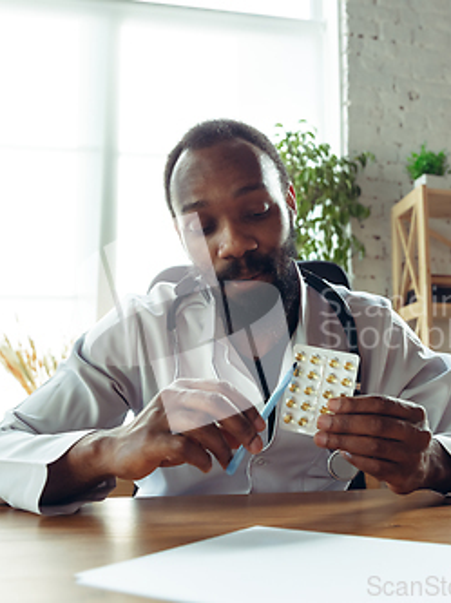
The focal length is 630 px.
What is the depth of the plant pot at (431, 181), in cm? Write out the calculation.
Opposite edges: (413, 183), (449, 184)
Actual span ≈ 13.7 cm
Span in pixels = √((449 - 413)² + (184 - 183)²) = 36 px
Distance = focal length · actual span / span in pixels = 630 · 13.7 / 36 = 239.8 cm
